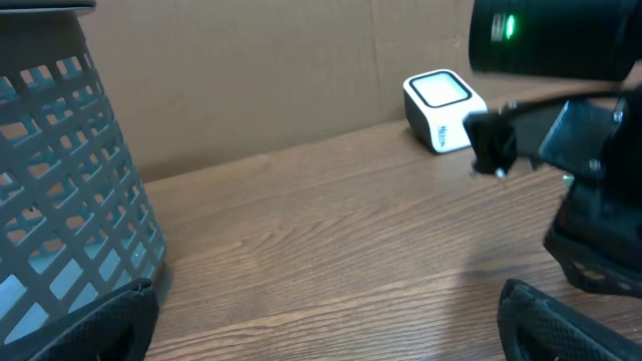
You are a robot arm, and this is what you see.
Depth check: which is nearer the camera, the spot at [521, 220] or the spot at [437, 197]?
the spot at [521, 220]
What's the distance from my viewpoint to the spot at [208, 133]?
around 24.2 inches
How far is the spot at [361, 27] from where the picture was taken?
around 21.5 inches
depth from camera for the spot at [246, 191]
around 20.1 inches
